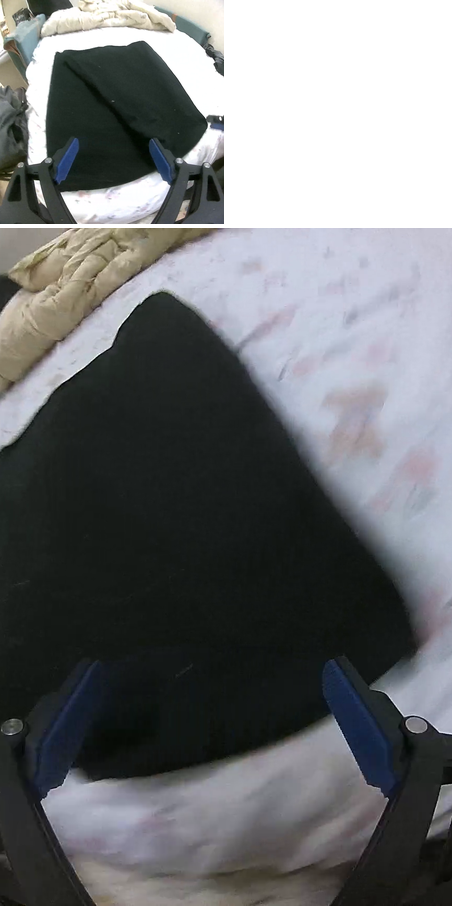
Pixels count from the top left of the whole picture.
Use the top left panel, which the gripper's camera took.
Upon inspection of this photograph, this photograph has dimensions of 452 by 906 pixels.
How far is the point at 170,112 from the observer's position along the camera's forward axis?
28.5cm

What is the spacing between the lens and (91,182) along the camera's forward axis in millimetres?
194

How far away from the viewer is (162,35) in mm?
621

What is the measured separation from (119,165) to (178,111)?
0.785ft

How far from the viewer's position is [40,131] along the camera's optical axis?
0.238 meters

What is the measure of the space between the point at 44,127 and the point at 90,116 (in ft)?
0.439

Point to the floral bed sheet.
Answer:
[123,203]

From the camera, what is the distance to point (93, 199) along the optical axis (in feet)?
0.604

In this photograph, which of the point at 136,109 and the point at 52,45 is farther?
the point at 52,45

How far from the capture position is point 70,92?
0.289 meters

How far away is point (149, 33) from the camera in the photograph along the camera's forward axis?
0.607 metres

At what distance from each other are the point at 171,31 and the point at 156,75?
0.820 metres

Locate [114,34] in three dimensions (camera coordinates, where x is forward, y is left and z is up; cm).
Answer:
(54.4, -1.4, 48.3)

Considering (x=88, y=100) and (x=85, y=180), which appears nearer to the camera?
(x=85, y=180)

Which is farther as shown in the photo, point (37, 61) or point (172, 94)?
point (37, 61)

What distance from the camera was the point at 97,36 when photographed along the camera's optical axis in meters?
0.533

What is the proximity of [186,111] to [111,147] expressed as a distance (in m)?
0.269

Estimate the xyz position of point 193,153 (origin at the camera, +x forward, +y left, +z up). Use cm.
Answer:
(23.8, -24.8, -12.6)
